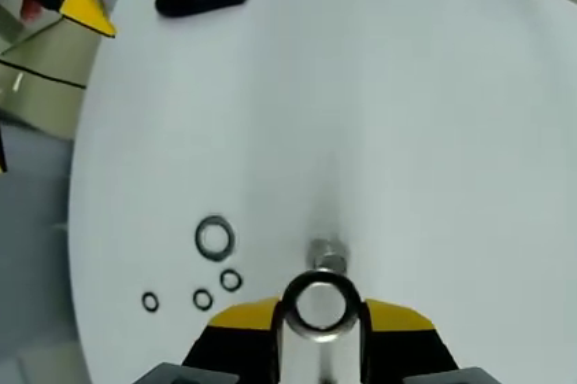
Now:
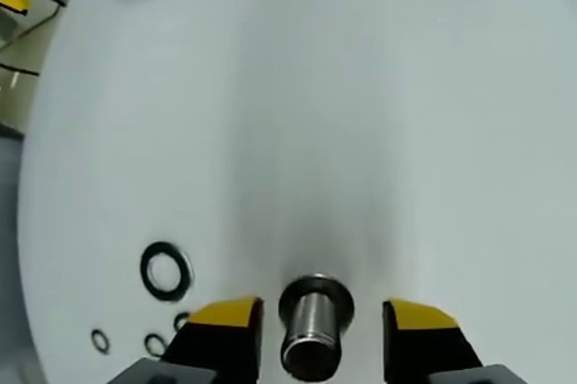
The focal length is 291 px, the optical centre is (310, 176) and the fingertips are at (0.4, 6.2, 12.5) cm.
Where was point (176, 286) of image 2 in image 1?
[224, 248]
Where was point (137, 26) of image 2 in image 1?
[180, 54]
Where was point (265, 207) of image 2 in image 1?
[286, 198]
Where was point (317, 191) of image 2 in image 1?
[326, 188]
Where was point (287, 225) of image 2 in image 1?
[304, 211]
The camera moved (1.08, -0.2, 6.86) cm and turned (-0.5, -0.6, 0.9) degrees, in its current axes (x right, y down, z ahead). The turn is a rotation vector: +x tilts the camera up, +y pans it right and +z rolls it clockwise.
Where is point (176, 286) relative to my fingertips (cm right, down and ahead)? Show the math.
Match in image 1: (224, 248)
Lens distortion: too large to triangulate
Depth ≈ 14.1 cm
Right of the camera ≈ -7.5 cm
Down from the camera ≈ 6.1 cm
Offset = (right, down, depth) - fingertips = (-7.5, 6.1, 14.1) - (0.4, 6.2, 12.5) = (-7.9, -0.1, 1.6) cm
Between the fingers? no
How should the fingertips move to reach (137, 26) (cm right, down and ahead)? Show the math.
Match in image 1: (180, 54)
Lens distortion: too large to triangulate
Depth ≈ 17.1 cm
Right of the camera ≈ -13.2 cm
Down from the camera ≈ -11.4 cm
Offset = (right, down, depth) - fingertips = (-13.2, -11.4, 17.1) - (0.4, 6.2, 12.5) = (-13.6, -17.6, 4.6) cm
Between the fingers? no
